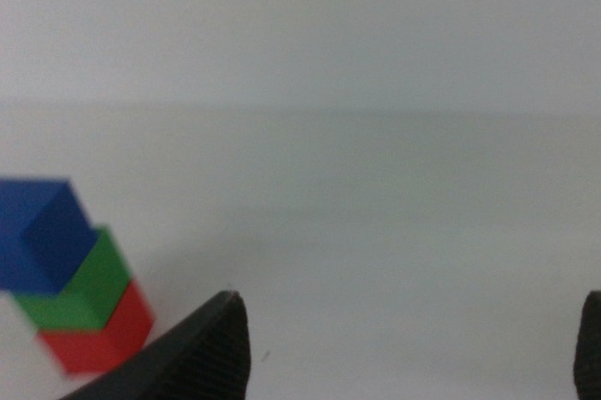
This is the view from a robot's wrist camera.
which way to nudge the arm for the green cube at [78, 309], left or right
Left, judging by the image.
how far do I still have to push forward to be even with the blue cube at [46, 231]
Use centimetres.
18.5 cm in the pointing direction.
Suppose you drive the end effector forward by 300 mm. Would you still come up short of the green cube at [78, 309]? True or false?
false
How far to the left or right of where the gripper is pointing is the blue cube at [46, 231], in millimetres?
That's 202 mm left.
